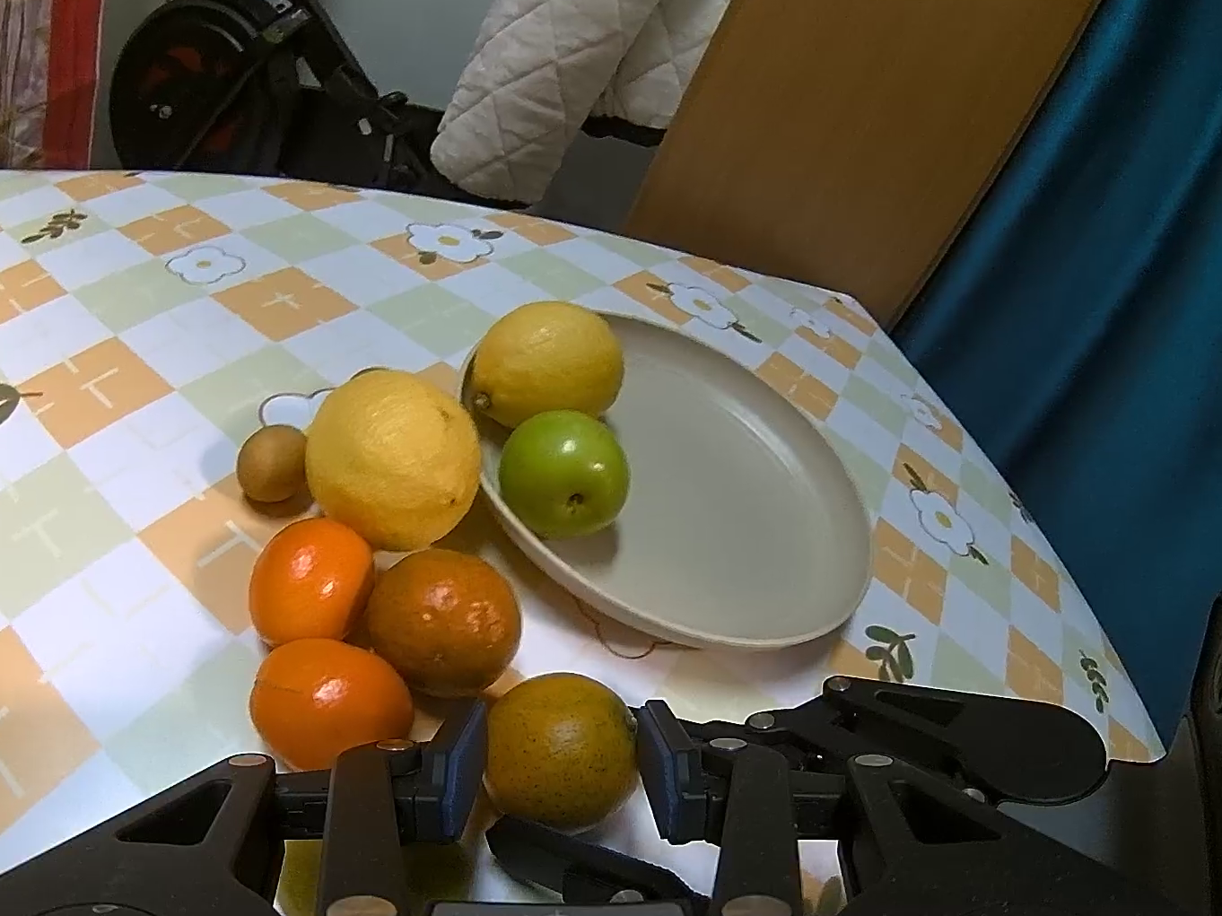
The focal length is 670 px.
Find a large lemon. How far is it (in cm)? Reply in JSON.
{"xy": [394, 457], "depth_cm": 18.8}
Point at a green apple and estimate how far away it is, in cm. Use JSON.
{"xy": [564, 476], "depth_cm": 22.3}
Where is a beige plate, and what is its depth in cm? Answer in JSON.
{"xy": [737, 508], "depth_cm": 29.9}
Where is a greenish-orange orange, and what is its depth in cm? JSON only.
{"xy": [562, 748], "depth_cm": 15.0}
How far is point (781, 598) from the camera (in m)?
0.270
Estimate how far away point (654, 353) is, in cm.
34.1
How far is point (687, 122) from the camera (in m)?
0.558
